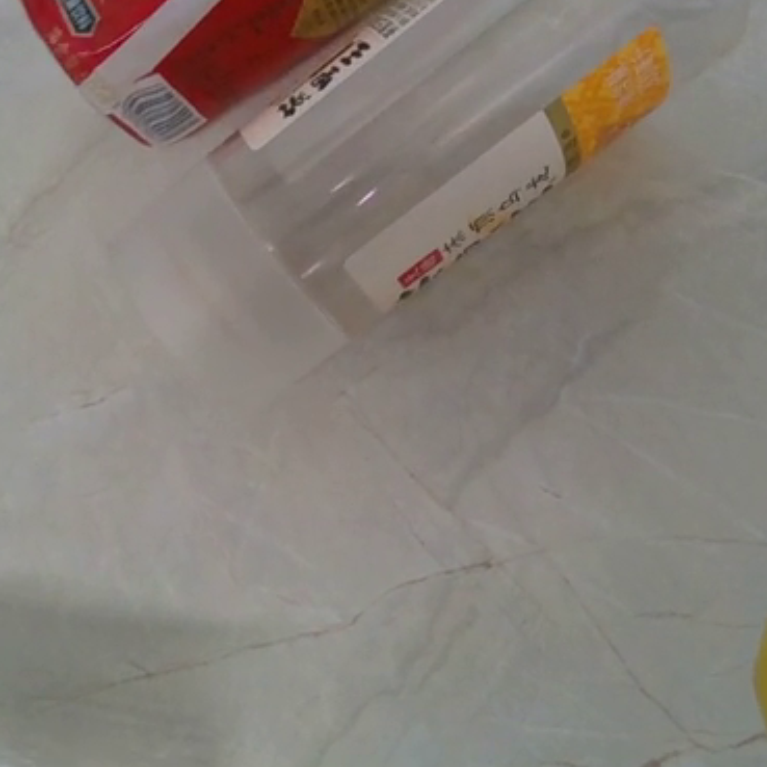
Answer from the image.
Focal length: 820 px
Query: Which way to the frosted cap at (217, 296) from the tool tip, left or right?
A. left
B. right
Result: A.
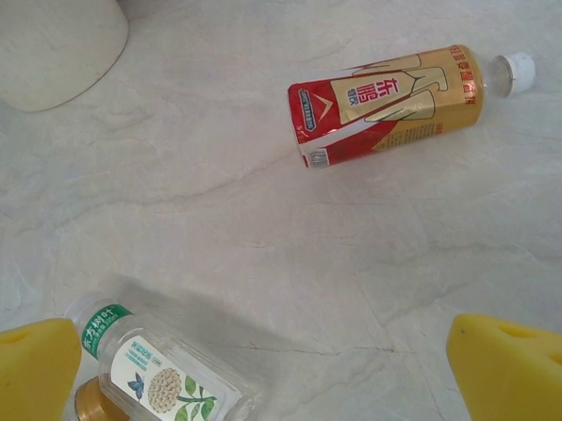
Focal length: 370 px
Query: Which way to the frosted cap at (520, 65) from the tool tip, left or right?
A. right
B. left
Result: A.
